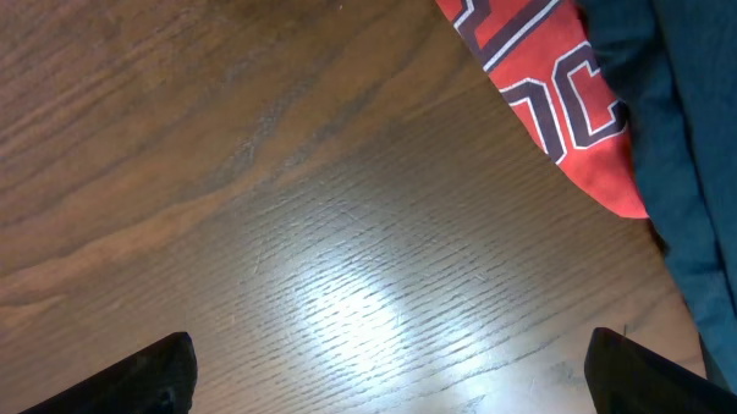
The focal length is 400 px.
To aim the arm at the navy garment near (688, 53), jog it 4.7 inches right and 2.6 inches up.
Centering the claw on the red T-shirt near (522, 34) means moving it 2.4 inches right and 2.9 inches up.
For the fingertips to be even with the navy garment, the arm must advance 3.9 inches.
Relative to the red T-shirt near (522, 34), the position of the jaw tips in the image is lower.
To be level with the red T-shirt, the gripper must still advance 4.9 inches.
